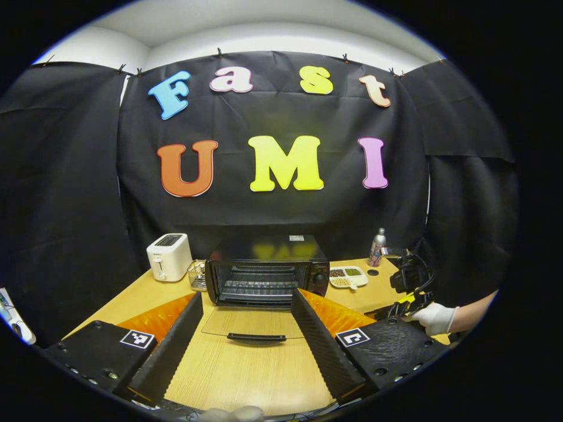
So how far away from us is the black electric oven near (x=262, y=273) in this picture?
23.3 inches
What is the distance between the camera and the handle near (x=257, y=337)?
12.9 inches
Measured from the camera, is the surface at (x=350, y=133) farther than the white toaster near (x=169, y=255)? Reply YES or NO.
YES
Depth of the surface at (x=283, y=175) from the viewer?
31.6 inches
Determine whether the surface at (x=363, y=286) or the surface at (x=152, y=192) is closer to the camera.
the surface at (x=363, y=286)
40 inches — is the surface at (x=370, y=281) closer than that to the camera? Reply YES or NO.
YES
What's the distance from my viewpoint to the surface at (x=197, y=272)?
21.4 inches
